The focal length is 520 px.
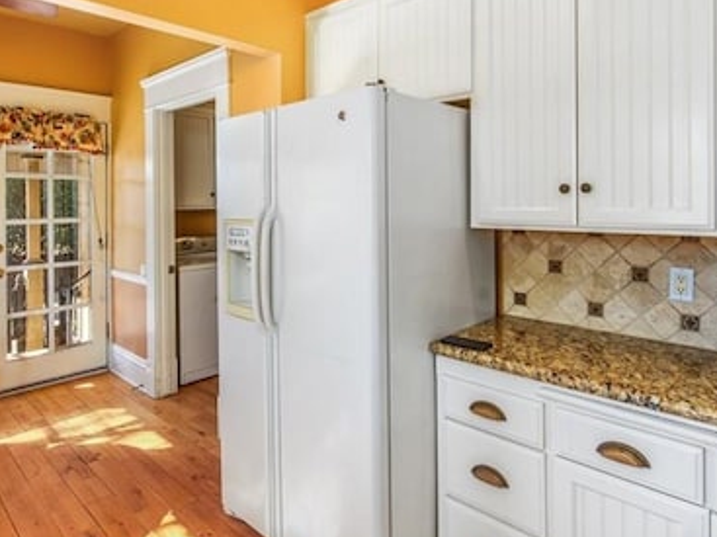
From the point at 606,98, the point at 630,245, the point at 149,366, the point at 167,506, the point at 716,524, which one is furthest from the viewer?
the point at 149,366

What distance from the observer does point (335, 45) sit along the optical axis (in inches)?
96.9

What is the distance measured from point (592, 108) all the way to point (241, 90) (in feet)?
6.12

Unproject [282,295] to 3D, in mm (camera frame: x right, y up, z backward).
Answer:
(-297, -96, -1989)

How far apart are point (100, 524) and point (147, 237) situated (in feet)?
6.52

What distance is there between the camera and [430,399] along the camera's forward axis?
193 centimetres

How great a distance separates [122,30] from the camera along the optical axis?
156 inches

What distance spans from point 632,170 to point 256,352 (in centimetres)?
152

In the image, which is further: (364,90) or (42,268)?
(42,268)

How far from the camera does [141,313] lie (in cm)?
395

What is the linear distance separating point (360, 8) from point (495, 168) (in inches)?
41.6

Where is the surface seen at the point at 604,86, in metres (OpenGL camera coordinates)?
(0.80, 0.60, -1.67)

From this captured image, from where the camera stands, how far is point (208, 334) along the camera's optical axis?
13.7 feet

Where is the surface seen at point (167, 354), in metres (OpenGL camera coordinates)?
(-1.41, -0.61, -3.82)

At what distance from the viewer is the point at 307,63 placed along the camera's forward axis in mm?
2591

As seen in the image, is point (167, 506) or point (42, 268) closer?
point (167, 506)

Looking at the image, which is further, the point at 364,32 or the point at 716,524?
the point at 364,32

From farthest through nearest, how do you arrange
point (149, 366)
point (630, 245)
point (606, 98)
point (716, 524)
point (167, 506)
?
point (149, 366) > point (167, 506) > point (630, 245) > point (606, 98) > point (716, 524)

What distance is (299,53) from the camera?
2.56 m

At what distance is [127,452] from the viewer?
3.01 m

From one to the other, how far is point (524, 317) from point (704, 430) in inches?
36.9

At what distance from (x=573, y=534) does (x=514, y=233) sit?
1142 mm

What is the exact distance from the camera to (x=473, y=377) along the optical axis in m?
1.82
